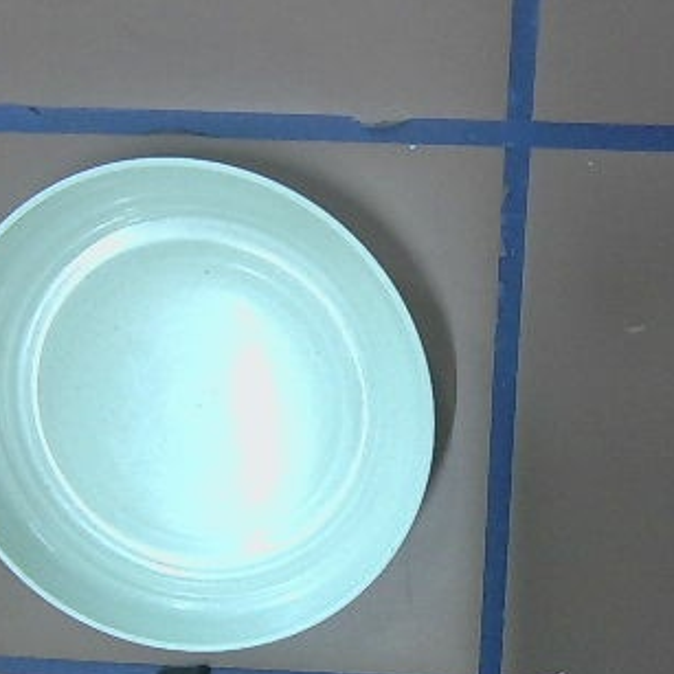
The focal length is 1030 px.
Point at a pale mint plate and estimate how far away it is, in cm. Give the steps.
Position in the image: (183, 383)
Edges: (3, 222), (366, 586)
Size in the image = √((366 - 3)² + (586 - 222)²) = 514 px
True size ≈ 19.5 cm
Depth = focal length · true size / size in the image = 1030 · 19.5 / 514 = 39.1 cm
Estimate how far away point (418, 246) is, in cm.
40.2
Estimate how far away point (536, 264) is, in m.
0.402
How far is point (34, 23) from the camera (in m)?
0.388
